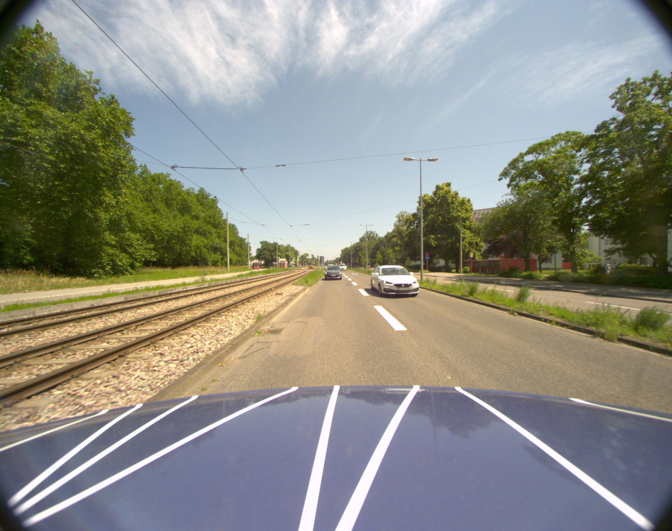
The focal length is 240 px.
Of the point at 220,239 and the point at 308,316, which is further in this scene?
the point at 220,239

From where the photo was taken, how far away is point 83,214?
1773 centimetres

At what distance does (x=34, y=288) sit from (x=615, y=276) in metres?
33.4

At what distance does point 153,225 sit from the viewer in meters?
32.2

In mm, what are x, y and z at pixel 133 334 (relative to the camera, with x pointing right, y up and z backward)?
(-4751, -1538, -5502)

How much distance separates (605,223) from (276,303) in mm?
21708

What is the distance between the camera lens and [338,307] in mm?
9199

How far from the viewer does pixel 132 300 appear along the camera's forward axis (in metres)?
10.3

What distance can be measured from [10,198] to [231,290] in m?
15.4

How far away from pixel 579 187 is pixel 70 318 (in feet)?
104

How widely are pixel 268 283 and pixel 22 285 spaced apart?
12.2m

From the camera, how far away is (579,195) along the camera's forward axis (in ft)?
54.6

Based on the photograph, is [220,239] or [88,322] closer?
[88,322]

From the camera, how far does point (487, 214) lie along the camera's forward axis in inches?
1050

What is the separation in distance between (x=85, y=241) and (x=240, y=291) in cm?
1560

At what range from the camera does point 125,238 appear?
27.8 m

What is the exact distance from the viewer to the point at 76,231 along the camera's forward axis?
19509 millimetres

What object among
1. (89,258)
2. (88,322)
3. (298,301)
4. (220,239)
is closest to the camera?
(88,322)

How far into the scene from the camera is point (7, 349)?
177 inches

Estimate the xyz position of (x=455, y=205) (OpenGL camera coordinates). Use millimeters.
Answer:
(21421, 11269, -42709)

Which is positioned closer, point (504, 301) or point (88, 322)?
point (88, 322)

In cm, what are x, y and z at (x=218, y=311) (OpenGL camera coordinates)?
(-424, -154, -845)

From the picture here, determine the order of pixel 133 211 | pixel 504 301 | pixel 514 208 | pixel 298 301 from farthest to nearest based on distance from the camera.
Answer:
1. pixel 514 208
2. pixel 133 211
3. pixel 298 301
4. pixel 504 301
